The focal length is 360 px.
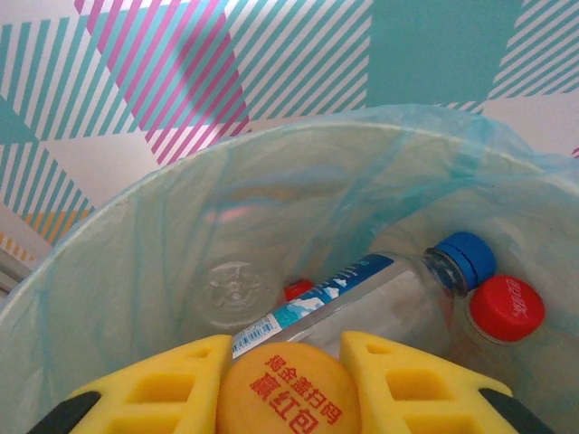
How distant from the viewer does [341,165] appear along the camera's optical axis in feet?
0.651

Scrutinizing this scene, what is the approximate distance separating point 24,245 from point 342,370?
1.505 ft

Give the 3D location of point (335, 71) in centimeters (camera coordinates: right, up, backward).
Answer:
(3.4, 9.9, -24.0)

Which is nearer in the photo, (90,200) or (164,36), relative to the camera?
(164,36)

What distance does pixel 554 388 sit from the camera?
0.562 ft

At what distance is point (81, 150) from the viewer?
0.295 meters

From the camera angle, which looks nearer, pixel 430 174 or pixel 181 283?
pixel 430 174

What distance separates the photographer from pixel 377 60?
233mm

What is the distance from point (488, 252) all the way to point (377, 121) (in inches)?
3.55

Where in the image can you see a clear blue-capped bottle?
(372, 294)

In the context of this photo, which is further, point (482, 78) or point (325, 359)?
point (482, 78)

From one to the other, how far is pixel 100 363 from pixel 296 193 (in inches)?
5.36

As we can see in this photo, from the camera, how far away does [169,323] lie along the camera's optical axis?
0.681ft

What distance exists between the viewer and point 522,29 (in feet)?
0.712

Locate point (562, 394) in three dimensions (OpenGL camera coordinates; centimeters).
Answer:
(13.3, -8.4, -16.8)

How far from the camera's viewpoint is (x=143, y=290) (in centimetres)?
19.0

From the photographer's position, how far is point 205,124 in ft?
0.901

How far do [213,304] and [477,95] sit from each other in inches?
9.17
